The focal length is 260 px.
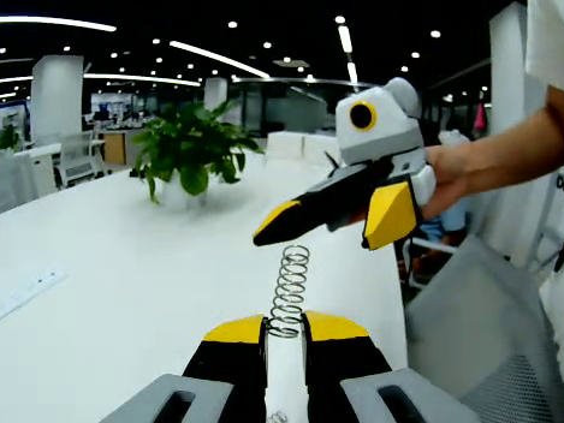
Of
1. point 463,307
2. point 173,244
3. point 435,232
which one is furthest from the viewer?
point 435,232

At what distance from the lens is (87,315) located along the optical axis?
0.280 meters

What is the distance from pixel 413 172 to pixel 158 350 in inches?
13.38

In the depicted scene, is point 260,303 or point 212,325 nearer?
point 212,325

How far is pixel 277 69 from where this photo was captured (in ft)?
17.655

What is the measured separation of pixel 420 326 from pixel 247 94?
5.693m

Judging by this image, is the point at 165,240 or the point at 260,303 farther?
the point at 165,240

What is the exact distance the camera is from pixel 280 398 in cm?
22.6

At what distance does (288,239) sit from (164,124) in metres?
0.576

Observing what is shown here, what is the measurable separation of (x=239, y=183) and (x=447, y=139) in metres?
2.147

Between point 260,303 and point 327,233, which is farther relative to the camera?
point 327,233

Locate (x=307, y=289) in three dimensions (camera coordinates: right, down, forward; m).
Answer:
(0.043, 0.133, 0.421)

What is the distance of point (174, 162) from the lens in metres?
0.612

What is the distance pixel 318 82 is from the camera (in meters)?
5.292

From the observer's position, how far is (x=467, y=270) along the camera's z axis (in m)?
0.280

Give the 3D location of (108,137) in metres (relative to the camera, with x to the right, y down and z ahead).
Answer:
(-3.287, -1.357, 3.865)

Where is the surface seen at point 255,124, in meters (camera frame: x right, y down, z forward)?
(-0.584, -1.928, 5.388)

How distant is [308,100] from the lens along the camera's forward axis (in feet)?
17.144

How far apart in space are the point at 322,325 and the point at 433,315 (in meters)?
0.312

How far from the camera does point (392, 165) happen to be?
212 millimetres

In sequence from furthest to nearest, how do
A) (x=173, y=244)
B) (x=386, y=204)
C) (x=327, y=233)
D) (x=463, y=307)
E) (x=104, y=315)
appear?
(x=327, y=233) → (x=173, y=244) → (x=104, y=315) → (x=463, y=307) → (x=386, y=204)

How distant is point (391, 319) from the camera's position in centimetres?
34.8

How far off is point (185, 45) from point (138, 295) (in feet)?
18.238
